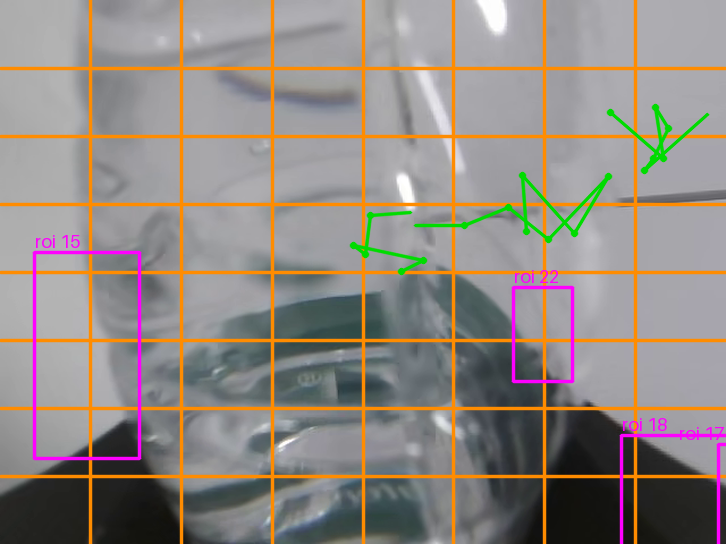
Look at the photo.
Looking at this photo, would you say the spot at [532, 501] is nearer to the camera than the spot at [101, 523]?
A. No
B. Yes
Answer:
A
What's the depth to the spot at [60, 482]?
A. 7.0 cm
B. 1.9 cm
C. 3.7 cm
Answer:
A
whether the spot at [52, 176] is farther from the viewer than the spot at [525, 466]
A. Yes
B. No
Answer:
A
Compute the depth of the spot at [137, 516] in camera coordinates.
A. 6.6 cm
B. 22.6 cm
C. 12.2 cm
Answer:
A
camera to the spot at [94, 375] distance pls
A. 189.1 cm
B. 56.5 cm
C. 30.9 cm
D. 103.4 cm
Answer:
C
